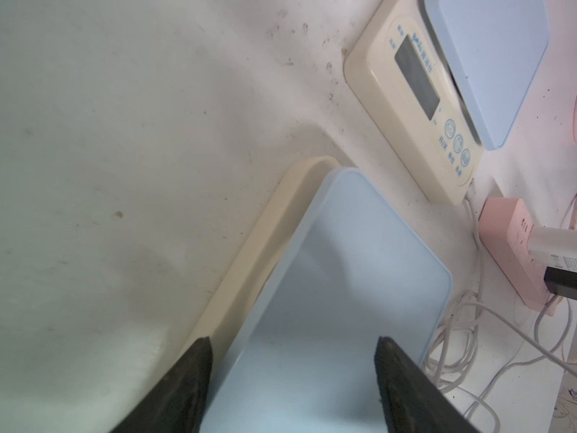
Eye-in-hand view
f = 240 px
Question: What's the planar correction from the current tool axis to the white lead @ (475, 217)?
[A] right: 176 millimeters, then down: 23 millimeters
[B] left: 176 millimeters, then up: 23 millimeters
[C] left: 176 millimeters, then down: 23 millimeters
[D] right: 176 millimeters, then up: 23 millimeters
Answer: A

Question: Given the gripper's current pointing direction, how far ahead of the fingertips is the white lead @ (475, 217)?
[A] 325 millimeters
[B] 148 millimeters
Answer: B

